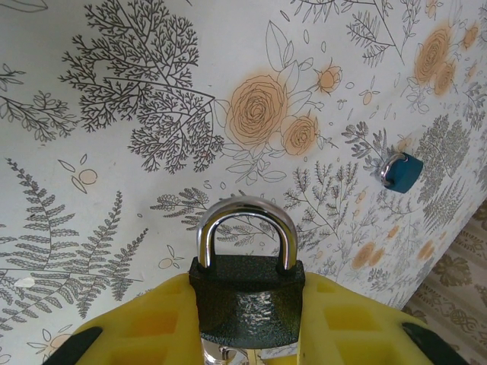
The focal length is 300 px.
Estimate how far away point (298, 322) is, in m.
0.082
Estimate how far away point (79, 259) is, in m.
0.144
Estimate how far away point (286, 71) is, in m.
0.163
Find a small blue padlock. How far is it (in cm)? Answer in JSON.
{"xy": [401, 169], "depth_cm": 27.8}
